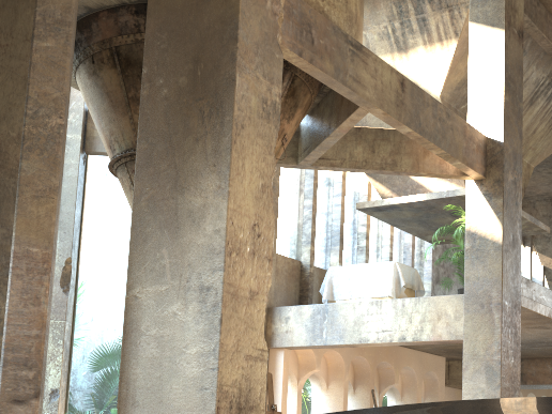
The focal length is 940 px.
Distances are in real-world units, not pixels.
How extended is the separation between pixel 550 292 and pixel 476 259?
2.64 metres

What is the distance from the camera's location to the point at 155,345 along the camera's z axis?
7.79 metres

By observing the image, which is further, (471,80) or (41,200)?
(471,80)

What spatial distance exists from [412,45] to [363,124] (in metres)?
1.86

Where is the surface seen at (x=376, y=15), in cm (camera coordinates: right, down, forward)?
(176, -331, 1676)

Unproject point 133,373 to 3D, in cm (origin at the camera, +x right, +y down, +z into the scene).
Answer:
(-119, 139, 787)

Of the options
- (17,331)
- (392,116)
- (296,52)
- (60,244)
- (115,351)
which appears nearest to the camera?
(17,331)

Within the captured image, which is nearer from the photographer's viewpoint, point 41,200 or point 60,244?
point 41,200

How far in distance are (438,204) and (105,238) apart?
137 feet

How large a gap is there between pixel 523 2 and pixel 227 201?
30.3 feet

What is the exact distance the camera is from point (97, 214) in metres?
55.3

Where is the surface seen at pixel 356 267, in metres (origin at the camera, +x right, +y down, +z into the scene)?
(1.40, 1.06, 16.28)

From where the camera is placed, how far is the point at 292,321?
16.0 metres

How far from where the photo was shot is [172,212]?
803 centimetres

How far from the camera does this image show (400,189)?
58.6 ft

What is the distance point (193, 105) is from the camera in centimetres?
819

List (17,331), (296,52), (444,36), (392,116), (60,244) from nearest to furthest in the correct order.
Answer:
(17,331)
(296,52)
(392,116)
(60,244)
(444,36)

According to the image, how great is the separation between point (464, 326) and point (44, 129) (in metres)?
7.54

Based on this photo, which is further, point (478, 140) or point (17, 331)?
point (478, 140)

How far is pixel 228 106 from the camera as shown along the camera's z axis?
26.0ft

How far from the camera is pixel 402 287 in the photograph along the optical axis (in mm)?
15951

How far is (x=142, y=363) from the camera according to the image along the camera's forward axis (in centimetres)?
783

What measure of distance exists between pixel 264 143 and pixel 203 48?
0.95 metres
